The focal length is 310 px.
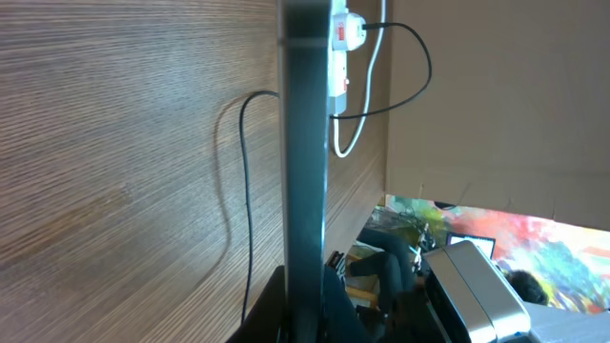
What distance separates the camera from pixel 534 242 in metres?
2.21

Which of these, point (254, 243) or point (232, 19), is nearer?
point (232, 19)

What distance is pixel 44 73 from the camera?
0.590 feet

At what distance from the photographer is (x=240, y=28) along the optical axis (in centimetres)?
31.4

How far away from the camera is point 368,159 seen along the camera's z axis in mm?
774

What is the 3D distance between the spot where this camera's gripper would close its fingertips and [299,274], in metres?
0.03

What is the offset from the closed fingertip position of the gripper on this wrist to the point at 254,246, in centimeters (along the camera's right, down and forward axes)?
(-6.4, 6.1, 30.3)

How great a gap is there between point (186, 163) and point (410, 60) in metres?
0.70

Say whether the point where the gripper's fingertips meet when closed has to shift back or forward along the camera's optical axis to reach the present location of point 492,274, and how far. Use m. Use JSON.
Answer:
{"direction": "forward", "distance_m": 0.026}

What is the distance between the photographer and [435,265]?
0.13m

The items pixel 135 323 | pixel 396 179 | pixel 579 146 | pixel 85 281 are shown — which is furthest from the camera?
pixel 396 179

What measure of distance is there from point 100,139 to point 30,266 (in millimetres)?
88

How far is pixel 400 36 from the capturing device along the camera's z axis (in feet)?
2.58

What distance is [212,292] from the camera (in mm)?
337

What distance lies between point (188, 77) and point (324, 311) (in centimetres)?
25.3

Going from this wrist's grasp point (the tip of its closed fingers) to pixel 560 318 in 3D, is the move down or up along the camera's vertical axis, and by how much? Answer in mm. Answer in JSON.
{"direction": "down", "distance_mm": 19}

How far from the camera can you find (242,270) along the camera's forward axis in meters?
0.38

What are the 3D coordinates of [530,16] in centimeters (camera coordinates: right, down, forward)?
(48.0, -33.4, 65.3)

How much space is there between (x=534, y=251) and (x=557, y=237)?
176 mm

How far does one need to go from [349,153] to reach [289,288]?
0.59m

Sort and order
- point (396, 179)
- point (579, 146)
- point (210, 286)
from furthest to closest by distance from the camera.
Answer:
point (396, 179), point (579, 146), point (210, 286)

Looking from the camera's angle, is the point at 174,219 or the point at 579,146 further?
the point at 579,146

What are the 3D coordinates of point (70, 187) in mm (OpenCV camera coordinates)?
(-154, 9, 200)

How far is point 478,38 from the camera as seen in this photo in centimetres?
70.9

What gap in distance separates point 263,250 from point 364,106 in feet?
1.36

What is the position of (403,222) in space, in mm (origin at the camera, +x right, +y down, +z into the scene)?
(809, 410, 2548)

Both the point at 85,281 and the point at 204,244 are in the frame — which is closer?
the point at 85,281
